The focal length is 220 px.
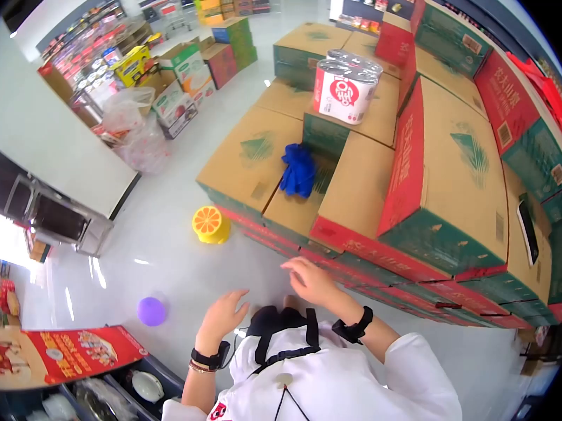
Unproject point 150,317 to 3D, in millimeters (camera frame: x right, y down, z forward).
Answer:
(-929, 772, 1212)

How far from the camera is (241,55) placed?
198.4 centimetres

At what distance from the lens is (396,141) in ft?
1.656

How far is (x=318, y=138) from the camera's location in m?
0.634

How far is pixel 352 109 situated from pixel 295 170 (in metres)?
0.246

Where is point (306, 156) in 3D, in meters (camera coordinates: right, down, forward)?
(0.078, -0.162, 0.640)

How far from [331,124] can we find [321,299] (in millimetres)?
451

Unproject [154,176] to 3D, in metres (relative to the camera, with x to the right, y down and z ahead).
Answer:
(-1.141, -0.319, 1.697)

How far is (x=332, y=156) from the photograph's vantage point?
26.07 inches

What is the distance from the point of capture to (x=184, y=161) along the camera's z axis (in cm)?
192.3

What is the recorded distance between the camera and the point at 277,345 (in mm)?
456

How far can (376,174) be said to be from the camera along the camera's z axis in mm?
482

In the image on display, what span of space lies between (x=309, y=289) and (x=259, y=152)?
47.4 cm

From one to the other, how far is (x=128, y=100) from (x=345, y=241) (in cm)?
191.0

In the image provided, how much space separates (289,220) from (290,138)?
0.293 meters

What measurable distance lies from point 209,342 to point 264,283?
97.5 cm

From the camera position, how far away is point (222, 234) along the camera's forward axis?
1411 millimetres

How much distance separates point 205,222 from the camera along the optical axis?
1.367 meters
